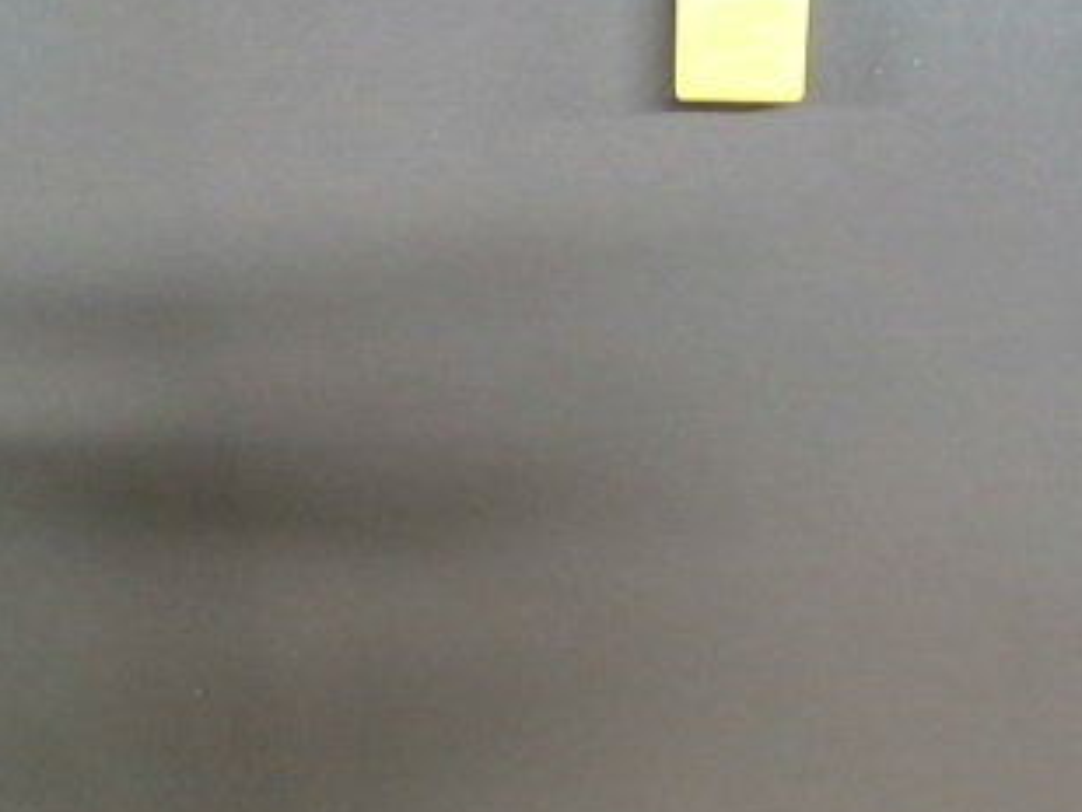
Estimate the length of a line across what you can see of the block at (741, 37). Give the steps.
True size ~ 5.4 cm
Edge pixels: (669, 35), (809, 40)
Size in pixels = sqrt((809 - 669)**2 + (40 - 35)**2) = 140 px
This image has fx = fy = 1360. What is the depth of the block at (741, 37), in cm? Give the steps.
Distance = focal length * true size / size in pixels = 1360 * 5.4 / 140 = 52.5 cm
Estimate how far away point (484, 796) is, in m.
0.655
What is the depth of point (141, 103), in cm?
57.8
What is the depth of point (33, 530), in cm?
62.6
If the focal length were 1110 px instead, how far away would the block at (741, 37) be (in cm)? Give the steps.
Distance = focal length * true size / size in pixels = 1110 * 5.4 / 140 = 42.8 cm
